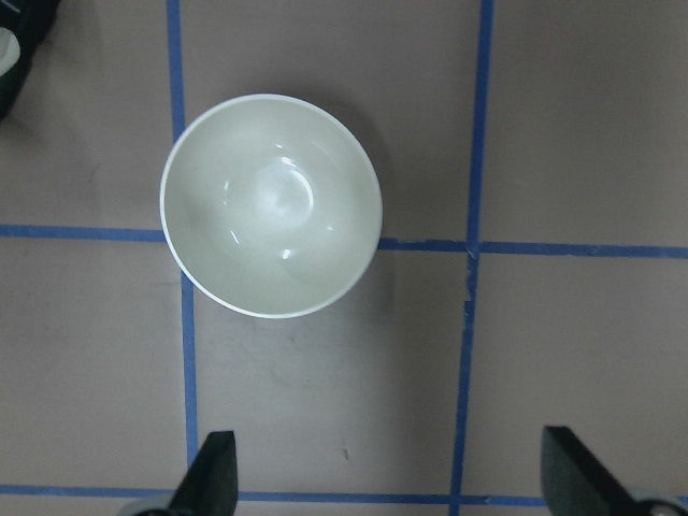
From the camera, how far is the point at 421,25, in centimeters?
37.9
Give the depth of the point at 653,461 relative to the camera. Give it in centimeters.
46.1
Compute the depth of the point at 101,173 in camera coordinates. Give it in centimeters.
39.6
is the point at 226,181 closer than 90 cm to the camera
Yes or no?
yes
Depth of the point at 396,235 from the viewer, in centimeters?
41.3
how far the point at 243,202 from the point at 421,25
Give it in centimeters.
19.4
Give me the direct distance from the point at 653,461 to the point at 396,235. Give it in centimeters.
32.3
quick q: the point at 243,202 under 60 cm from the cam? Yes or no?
yes
